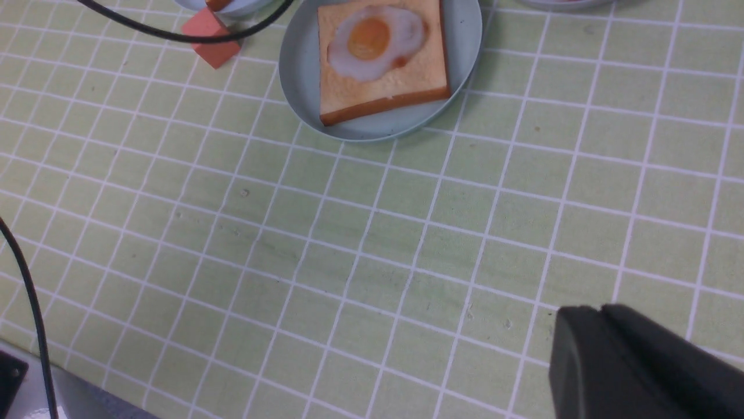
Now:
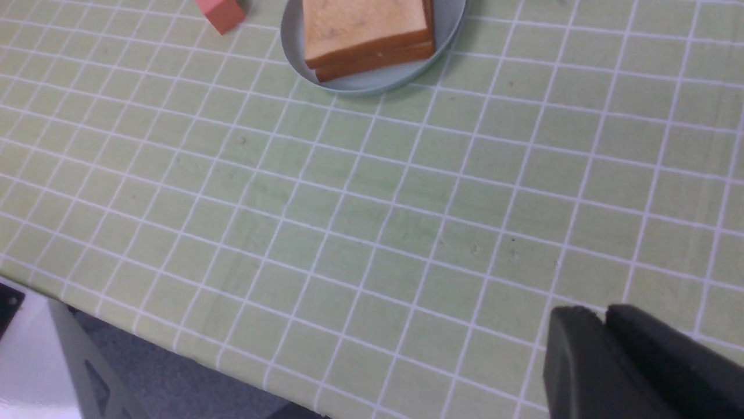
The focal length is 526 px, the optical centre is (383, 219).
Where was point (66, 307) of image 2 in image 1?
[71, 377]
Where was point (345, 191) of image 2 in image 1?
[360, 252]
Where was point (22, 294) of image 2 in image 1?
[24, 364]
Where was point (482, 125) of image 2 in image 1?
[506, 178]
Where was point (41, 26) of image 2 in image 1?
[22, 58]
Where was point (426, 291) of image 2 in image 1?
[454, 370]
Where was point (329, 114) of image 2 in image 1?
[338, 162]
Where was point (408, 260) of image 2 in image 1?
[432, 334]
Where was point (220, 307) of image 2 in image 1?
[232, 383]
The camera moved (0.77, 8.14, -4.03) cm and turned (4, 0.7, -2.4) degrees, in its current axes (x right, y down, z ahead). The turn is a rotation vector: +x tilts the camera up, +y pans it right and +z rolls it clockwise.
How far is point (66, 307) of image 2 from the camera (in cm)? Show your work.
Match in image 1: (71, 377)
Lens distortion: small
With the camera's turn undone = (71, 377) rotated by (-4, -0.7, 2.4) degrees = (48, 405)
Disparity in y = 405 - 307 = 98 px
Pixels from centre = 405 - 219 = 186 px
Depth = (focal length * move down - pixels from centre * move ahead) / disparity = (526 * 8.14 - 186 * (-4.03)) / 98 = (4281.64 - (-749.58)) / 98 = 5031.22 / 98 = 51.3 cm
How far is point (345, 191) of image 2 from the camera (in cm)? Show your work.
Match in image 1: (360, 252)
Lens distortion: small
With the camera's turn undone = (360, 252) rotated by (-4, -0.7, 2.4) degrees = (351, 288)
Disparity in y = 288 - 191 = 97 px
Pixels from centre = 288 - 219 = 69 px
Depth = (focal length * move down - pixels from centre * move ahead) / disparity = (526 * 8.14 - 69 * (-4.03)) / 97 = (4281.64 - (-278.07)) / 97 = 4559.71 / 97 = 47.0 cm
